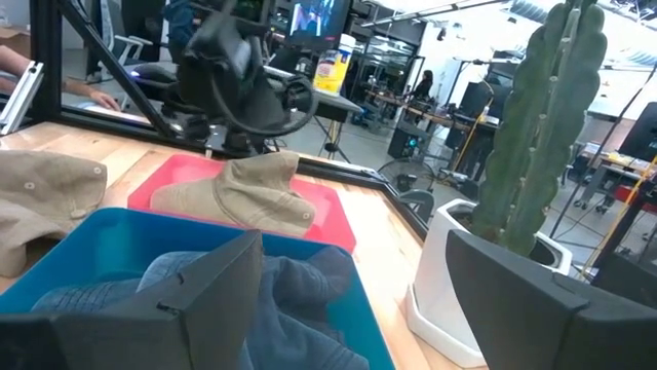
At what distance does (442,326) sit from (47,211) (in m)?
0.470

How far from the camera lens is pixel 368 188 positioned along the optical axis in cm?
83.2

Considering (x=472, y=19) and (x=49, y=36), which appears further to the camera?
(x=472, y=19)

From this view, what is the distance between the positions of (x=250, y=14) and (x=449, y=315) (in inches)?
14.73

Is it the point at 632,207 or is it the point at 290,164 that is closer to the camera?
the point at 290,164

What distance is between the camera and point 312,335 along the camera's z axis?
0.243 metres

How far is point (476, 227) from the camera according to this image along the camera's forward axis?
35.3 cm

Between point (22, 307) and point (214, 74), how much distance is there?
9.02 inches

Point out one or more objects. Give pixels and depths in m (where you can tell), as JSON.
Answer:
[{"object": "red tray", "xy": [329, 210]}, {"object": "blue tray", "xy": [349, 307], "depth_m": 0.330}]

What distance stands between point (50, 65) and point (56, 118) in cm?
10.2

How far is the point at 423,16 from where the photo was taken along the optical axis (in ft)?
14.906

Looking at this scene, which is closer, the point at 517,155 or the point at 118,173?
the point at 517,155

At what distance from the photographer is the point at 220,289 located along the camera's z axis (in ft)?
0.235

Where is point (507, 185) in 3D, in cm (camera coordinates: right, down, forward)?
(18.0, -0.1, 32.9)

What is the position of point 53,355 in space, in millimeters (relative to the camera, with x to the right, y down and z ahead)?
(-29, 18, 35)

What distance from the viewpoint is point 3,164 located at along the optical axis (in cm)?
37.1

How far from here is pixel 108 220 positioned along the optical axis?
0.313 m

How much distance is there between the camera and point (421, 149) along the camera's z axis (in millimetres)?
3927
